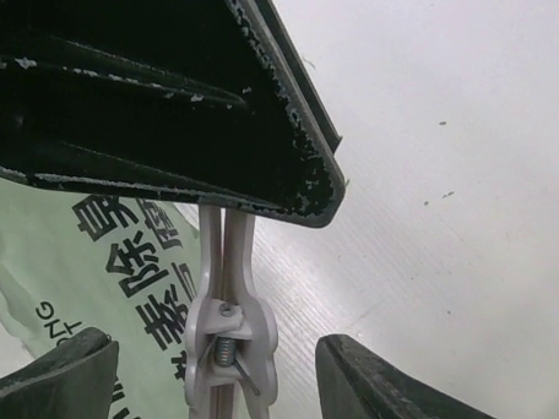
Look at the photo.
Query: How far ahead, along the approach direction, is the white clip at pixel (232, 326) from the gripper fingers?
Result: That'd be 0.6 cm.
